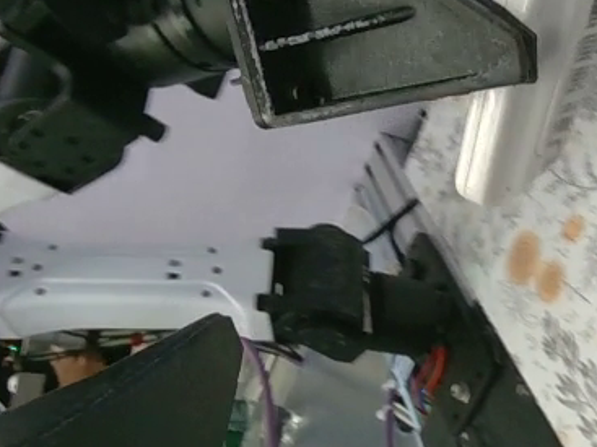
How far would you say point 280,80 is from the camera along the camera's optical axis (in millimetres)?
214

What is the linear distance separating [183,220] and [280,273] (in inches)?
13.92

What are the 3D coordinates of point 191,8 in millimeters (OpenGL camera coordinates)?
(-36, 76, -262)

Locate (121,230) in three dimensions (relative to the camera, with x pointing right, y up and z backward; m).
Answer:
(-0.191, -0.008, -0.840)

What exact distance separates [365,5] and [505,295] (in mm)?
338

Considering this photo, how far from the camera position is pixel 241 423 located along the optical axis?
821 millimetres

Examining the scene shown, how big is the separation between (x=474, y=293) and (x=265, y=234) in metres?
0.383

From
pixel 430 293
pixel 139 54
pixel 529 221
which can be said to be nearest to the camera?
pixel 139 54

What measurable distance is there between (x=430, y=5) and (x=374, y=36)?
20 mm

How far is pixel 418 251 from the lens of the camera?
0.628 m

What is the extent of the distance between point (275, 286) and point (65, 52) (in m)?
0.244

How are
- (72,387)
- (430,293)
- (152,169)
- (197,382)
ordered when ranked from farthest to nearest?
(152,169)
(430,293)
(197,382)
(72,387)

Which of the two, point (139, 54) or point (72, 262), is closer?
point (139, 54)

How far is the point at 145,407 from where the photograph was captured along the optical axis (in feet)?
0.357

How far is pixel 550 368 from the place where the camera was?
0.421 meters

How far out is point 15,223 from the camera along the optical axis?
81.8 cm

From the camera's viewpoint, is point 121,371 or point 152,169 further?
point 152,169

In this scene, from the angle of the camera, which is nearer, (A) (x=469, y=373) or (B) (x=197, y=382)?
(B) (x=197, y=382)

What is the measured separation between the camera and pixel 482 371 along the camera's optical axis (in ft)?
1.590

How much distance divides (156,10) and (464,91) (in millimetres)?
137

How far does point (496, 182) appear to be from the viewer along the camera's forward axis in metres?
0.209

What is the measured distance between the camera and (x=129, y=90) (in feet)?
1.070

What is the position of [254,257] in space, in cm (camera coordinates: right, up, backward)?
(-2.8, -2.5, -51.8)
